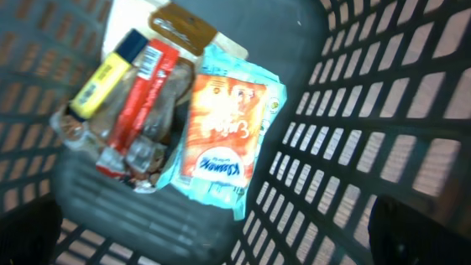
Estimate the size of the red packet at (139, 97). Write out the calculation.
Actual size ≈ 12.3 cm
Edge pixels: (114, 148), (166, 44)
Apparent size = √((166 − 114)² + (148 − 44)²) = 116 px
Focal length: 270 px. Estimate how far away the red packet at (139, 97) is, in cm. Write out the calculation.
Distance from the camera = focal length × actual size / apparent size = 270 × 12.3 / 116 = 28.6 cm
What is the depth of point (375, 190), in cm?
14.5
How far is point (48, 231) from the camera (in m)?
0.089
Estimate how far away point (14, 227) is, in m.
0.073
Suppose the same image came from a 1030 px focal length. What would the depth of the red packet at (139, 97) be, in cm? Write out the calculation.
Distance from the camera = focal length × actual size / apparent size = 1030 × 12.3 / 116 = 109.2 cm
